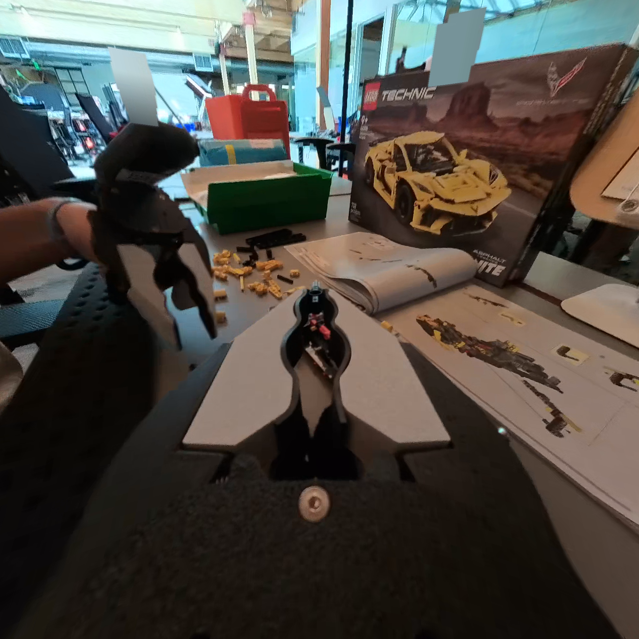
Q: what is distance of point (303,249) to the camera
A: Point (303,249) sits 50.8 centimetres from the camera.
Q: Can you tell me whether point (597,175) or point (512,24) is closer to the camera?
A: The nearer to the camera, of point (597,175) and point (512,24), is point (597,175).
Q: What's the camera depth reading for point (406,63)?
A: The distance between the camera and point (406,63) comes out to 455.3 centimetres.
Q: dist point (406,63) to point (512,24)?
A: The real-world distance between point (406,63) and point (512,24) is approximately 166.3 centimetres.
